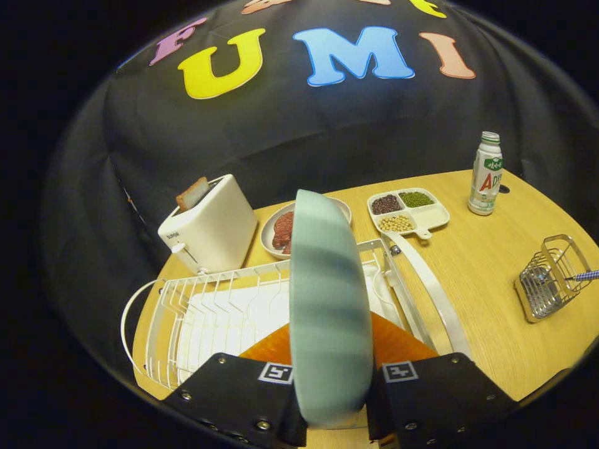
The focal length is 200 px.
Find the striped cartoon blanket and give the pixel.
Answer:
not in frame
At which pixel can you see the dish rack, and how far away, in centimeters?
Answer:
211,305, 33.2 centimetres
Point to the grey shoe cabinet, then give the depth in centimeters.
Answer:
no grey shoe cabinet visible
